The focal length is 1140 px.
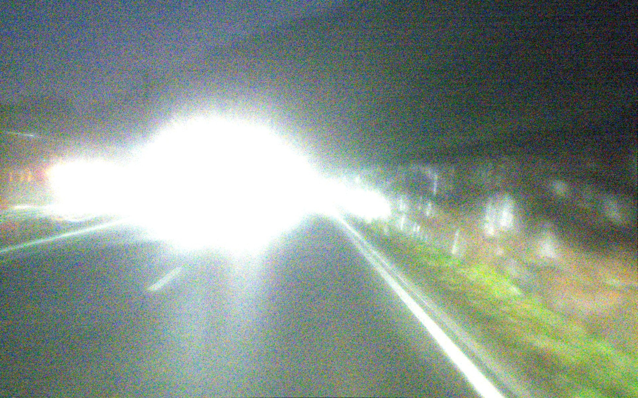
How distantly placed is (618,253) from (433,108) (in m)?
52.3

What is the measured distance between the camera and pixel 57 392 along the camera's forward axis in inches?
322

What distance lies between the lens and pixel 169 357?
9.76 metres

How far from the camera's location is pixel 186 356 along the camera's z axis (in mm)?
9810

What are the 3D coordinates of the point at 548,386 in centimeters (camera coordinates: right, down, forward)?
(168, 139, 826)

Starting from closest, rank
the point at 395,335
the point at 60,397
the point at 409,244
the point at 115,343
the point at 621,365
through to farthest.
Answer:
the point at 60,397
the point at 621,365
the point at 115,343
the point at 395,335
the point at 409,244

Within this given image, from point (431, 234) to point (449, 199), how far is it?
1.88 m

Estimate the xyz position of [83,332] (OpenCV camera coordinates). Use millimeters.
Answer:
(-2299, 1348, 11238)

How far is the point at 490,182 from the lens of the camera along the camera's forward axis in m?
17.3

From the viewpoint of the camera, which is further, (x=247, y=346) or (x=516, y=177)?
(x=516, y=177)

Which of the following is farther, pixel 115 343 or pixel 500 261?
pixel 500 261

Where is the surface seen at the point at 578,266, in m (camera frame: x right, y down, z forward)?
(2.56, 0.70, 11.13)

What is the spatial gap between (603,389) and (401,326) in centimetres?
424

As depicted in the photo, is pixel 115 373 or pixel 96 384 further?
pixel 115 373

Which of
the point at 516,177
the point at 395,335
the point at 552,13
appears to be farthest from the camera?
the point at 552,13

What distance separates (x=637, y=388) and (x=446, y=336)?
363 cm

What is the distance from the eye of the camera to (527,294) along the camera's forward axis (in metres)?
13.1

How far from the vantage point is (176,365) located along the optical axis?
9.38 m

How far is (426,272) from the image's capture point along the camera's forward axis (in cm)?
1756

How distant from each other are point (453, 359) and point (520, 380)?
1.30m

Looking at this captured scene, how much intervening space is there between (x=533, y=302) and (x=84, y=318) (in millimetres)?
4837

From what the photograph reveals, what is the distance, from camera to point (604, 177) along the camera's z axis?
10993 millimetres

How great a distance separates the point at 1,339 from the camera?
10.7 m
